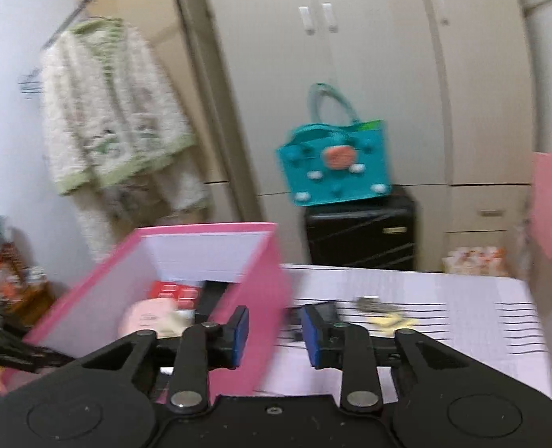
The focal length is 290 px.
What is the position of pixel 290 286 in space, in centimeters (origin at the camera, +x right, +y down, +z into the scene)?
(2.0, 8.5, 39.7)

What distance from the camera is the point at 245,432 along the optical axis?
46 mm

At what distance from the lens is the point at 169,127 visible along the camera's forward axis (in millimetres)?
1072

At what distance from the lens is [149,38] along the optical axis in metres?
1.03

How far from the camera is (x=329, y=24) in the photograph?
2.568 ft

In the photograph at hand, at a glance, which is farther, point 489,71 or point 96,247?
point 96,247

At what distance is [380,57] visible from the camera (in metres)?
0.79

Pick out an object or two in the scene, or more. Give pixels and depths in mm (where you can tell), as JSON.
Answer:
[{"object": "flat black battery pack", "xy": [324, 310]}, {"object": "teal bag", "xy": [333, 165], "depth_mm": 808}, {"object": "black suitcase", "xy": [362, 232], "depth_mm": 851}, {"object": "yellow tag", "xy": [391, 320], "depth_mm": 305}, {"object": "striped tabletop", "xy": [457, 312], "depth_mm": 289}]

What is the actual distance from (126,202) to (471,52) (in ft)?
5.57

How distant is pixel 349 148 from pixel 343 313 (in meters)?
0.56

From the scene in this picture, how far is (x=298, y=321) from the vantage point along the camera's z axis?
0.33m

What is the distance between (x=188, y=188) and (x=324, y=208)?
66.8cm

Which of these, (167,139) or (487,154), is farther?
(167,139)

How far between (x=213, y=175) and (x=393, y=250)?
0.84m

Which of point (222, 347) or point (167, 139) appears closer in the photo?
point (222, 347)

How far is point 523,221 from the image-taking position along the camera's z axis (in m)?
0.80

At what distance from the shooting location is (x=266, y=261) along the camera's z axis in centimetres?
30.1

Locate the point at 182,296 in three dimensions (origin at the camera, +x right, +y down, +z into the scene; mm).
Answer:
(-130, 98, 389)
